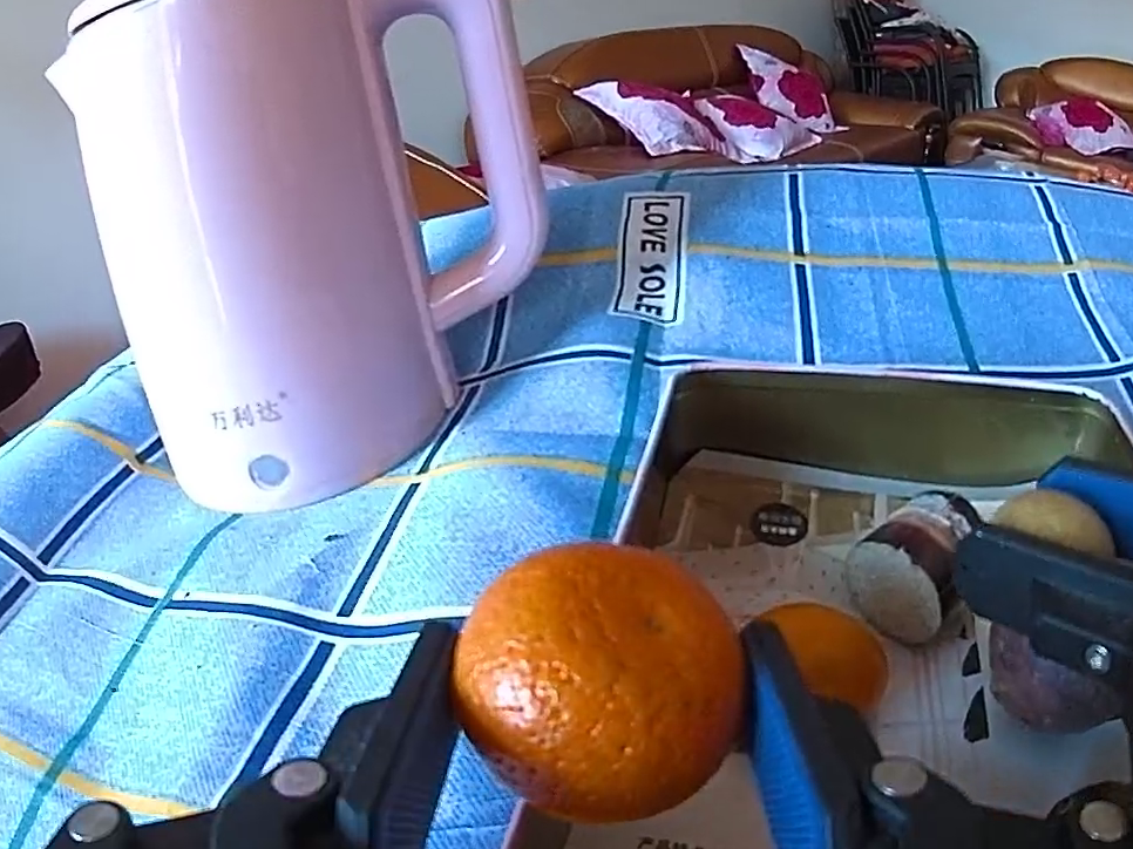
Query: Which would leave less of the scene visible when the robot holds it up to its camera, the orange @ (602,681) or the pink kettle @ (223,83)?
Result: the pink kettle
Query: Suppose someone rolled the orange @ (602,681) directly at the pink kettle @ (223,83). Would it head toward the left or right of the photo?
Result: left
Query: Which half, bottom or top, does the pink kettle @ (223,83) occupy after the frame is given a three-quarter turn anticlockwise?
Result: top
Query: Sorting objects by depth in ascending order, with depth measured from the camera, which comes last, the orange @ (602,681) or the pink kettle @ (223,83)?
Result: the pink kettle
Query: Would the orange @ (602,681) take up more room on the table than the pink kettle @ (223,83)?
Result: no
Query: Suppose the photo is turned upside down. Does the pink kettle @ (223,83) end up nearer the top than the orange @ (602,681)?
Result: no
